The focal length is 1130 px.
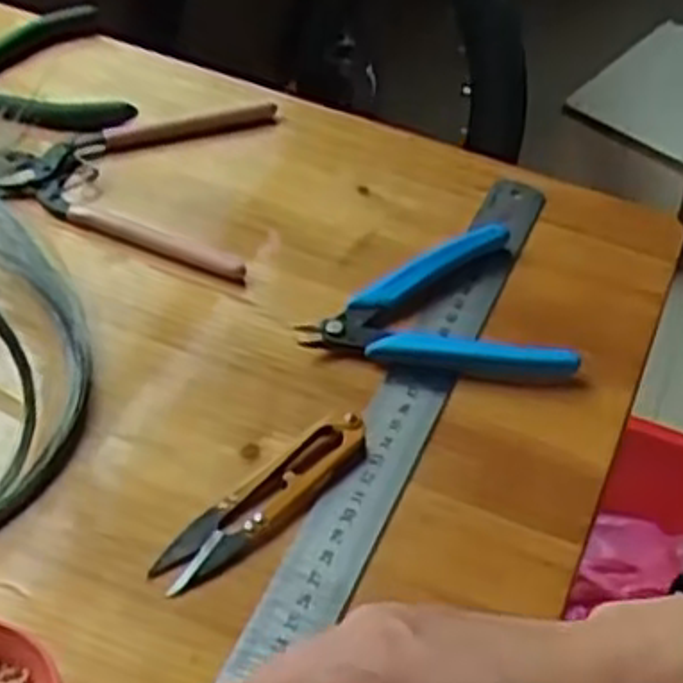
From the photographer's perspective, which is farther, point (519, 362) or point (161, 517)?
point (519, 362)

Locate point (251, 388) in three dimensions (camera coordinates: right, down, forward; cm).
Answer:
(-3.8, 2.0, 49.1)

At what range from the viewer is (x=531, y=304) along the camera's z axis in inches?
20.91

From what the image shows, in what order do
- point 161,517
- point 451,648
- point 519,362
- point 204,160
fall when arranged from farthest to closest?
point 204,160 > point 519,362 > point 161,517 > point 451,648

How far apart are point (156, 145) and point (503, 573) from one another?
30.0cm

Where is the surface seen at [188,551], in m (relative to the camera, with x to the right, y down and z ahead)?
(-0.057, 0.079, 0.433)

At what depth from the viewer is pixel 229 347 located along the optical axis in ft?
1.664

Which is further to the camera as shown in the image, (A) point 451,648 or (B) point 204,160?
(B) point 204,160

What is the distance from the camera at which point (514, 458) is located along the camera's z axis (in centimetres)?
47.1

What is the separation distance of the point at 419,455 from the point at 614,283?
14.9 cm

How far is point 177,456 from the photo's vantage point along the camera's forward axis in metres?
0.467

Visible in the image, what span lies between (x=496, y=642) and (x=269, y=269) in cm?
25.9

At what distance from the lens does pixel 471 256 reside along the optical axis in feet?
1.751

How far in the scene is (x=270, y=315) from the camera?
51.8 centimetres

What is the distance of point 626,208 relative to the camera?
0.577 m

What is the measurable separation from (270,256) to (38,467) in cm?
15.4

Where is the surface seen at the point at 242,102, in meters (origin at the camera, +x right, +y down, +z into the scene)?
(-0.054, -0.131, 0.625)

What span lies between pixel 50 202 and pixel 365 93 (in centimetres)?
99.1

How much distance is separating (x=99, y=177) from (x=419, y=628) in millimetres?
330

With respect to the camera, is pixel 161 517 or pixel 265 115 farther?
pixel 265 115

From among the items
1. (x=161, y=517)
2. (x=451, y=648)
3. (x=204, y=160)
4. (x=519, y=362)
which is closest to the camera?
(x=451, y=648)

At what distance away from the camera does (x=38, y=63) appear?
64.4 cm

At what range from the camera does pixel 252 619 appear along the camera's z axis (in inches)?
16.29
